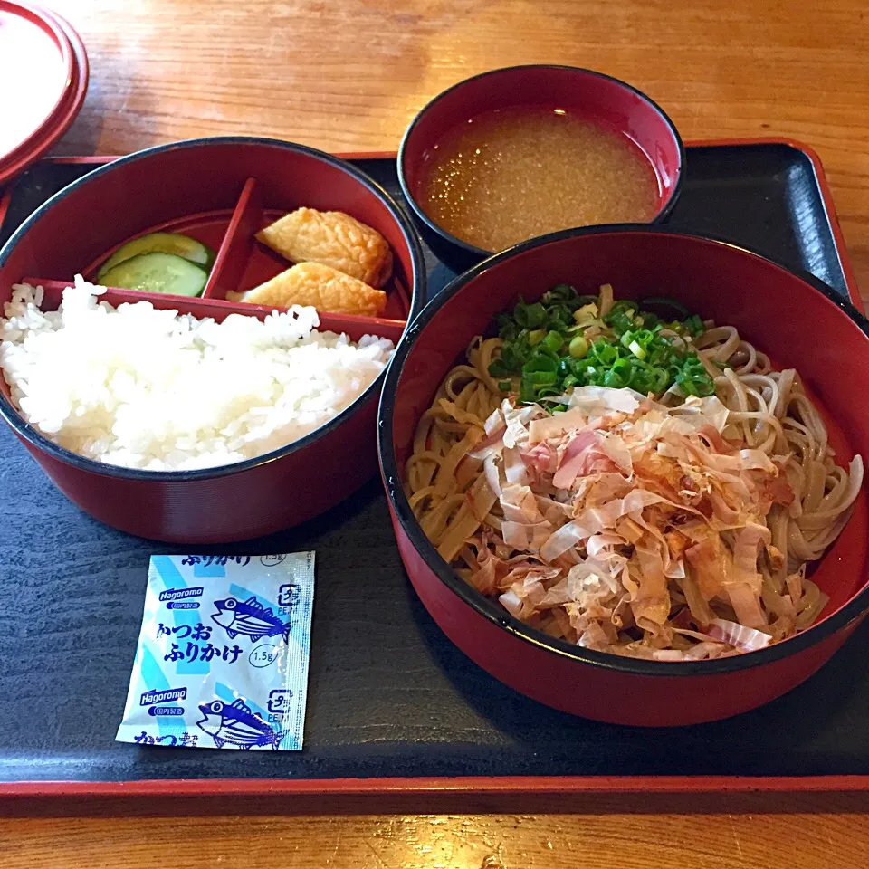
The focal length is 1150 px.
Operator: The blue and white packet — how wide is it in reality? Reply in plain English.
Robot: Close to 0.060 meters.
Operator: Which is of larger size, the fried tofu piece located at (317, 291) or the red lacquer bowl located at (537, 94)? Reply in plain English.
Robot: In real life, the red lacquer bowl.
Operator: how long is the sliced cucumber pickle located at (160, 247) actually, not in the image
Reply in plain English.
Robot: I make the sliced cucumber pickle located at (160, 247) about 0.046 meters.
